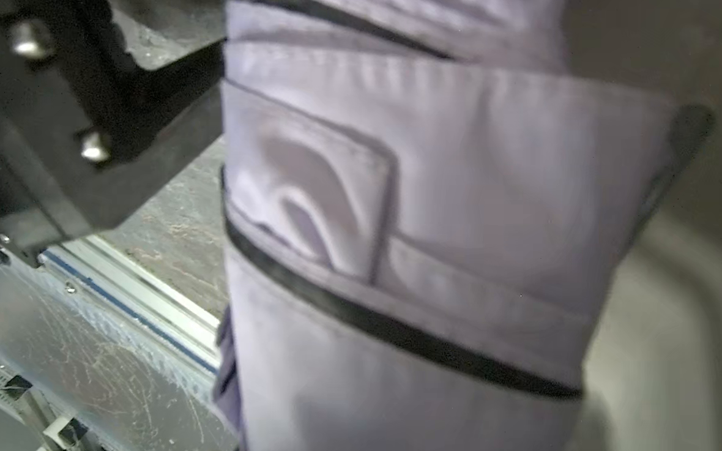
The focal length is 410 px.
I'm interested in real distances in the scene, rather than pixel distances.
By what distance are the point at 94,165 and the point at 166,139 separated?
0.055 feet

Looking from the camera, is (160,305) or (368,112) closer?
(368,112)

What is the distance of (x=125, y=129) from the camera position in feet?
0.320

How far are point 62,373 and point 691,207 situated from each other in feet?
2.099

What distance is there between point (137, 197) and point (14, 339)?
58.0 cm

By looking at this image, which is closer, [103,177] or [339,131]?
[339,131]

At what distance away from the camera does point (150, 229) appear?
23.6 cm

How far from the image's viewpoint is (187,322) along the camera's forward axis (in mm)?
286

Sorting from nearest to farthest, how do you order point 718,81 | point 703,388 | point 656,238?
1. point 718,81
2. point 656,238
3. point 703,388

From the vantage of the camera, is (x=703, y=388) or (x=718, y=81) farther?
(x=703, y=388)

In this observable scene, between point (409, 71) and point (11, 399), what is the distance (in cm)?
81.2

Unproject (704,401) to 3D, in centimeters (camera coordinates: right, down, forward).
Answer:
(11.2, 5.3, 13.3)

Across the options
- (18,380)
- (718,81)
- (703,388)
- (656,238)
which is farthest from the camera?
(18,380)

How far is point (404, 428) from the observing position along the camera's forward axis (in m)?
0.062

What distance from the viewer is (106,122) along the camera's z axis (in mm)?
91

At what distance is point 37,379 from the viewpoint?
0.596 m

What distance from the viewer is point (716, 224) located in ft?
0.324

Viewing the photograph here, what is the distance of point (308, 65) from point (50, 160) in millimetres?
66

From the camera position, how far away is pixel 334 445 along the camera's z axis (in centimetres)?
6.5

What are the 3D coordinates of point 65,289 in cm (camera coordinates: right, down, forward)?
(-23.2, 4.5, 34.5)

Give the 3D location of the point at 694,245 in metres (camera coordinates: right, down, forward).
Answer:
(0.088, 0.005, 0.105)

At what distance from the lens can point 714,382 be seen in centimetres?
12.7

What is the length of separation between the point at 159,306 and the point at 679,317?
0.948 ft
